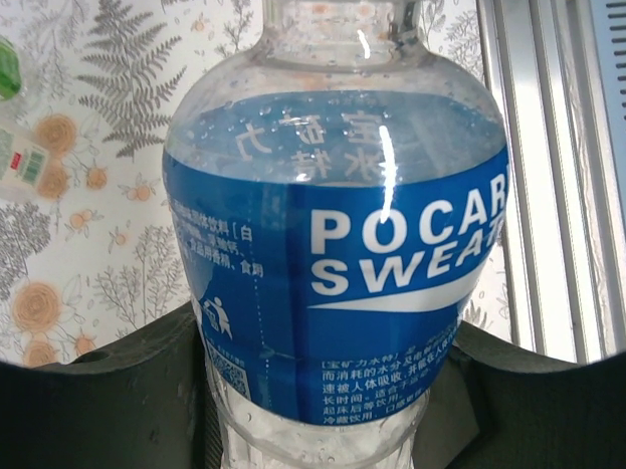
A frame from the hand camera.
Operator: What depth would a depth sensor at the camera report for pixel <535, 176>?
Robot: ~0.313 m
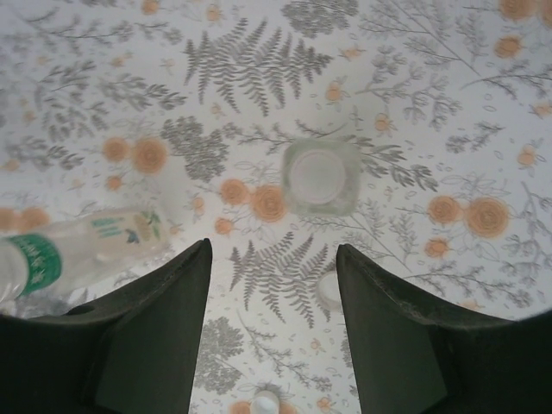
Operator: What depth would a depth sensor at the camera report for pixel <159, 386>?
Robot: ~0.085 m
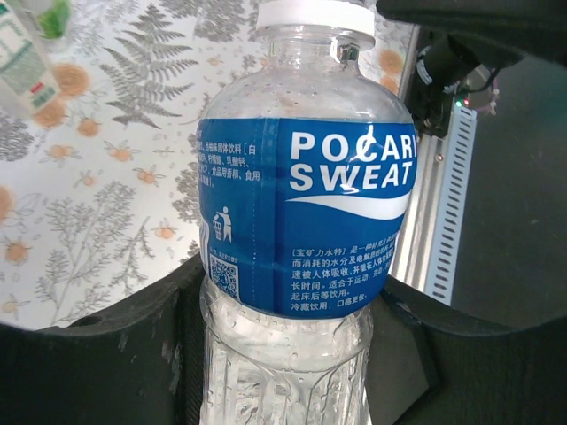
Operator: What depth would a depth sensor at the camera report for pixel <361, 199>?
Robot: ~0.078 m
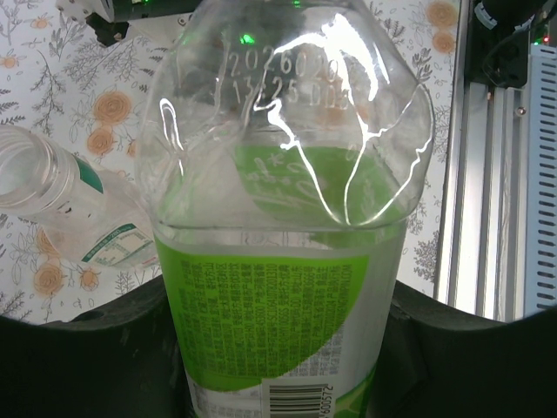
Operator: What depth would a depth sensor at the camera report for pixel <36, 321>?
Robot: ~0.317 m
